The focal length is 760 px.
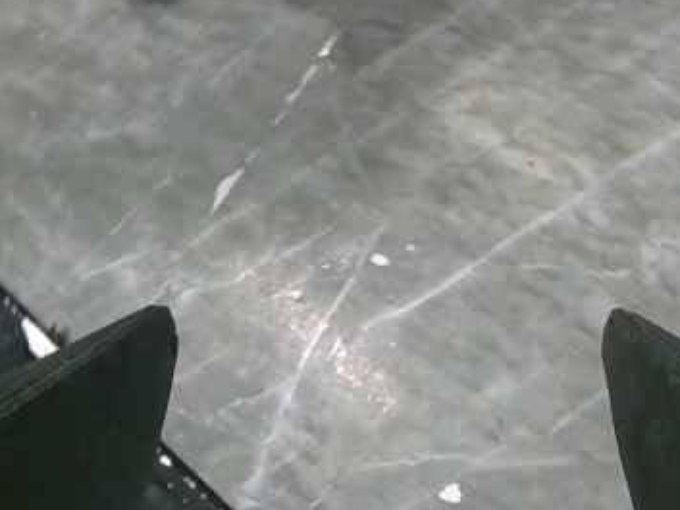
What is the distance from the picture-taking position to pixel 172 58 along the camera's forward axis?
398mm

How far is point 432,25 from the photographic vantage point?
1.150 feet

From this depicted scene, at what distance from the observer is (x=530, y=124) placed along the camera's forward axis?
12.97 inches

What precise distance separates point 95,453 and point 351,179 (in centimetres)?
25.1

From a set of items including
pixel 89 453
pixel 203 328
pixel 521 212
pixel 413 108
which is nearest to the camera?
pixel 89 453

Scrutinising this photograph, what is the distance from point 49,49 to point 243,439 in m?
0.238

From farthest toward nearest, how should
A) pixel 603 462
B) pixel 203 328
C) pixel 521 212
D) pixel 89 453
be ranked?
pixel 203 328 → pixel 521 212 → pixel 603 462 → pixel 89 453

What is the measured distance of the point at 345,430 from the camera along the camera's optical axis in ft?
1.130

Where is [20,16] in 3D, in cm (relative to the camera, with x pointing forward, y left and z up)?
(43.6, 17.8, 13.4)

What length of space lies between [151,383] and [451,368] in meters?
0.209

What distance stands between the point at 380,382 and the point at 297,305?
5.3 cm

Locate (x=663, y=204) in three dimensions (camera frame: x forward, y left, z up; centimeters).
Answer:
(30.6, -13.6, 2.1)

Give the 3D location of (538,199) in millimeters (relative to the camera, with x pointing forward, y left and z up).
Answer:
(325, -87, 24)

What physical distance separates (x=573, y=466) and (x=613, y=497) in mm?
20

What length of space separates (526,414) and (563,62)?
0.509ft

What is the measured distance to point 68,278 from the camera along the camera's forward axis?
40.5 cm

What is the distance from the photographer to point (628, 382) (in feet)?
0.419

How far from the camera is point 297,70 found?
372mm

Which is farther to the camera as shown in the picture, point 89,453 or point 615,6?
point 615,6

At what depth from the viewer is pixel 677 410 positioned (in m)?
0.103

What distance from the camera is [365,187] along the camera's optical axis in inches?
13.91

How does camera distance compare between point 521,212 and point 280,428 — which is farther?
point 280,428

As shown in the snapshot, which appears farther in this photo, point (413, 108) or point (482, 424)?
point (413, 108)
